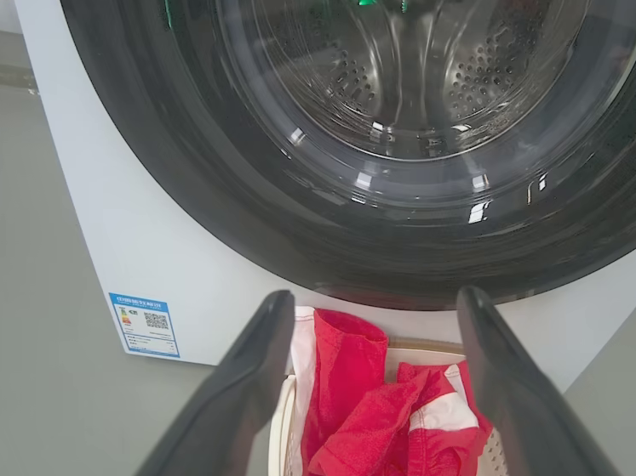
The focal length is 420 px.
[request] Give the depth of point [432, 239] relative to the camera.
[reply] 14.9in or so.
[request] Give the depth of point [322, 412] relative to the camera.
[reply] 16.5in or so.
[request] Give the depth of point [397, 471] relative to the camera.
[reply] 14.8in or so.
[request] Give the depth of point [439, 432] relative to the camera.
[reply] 14.3in or so.
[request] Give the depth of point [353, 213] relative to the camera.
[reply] 15.3in or so.
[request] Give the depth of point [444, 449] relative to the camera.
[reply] 14.0in or so.
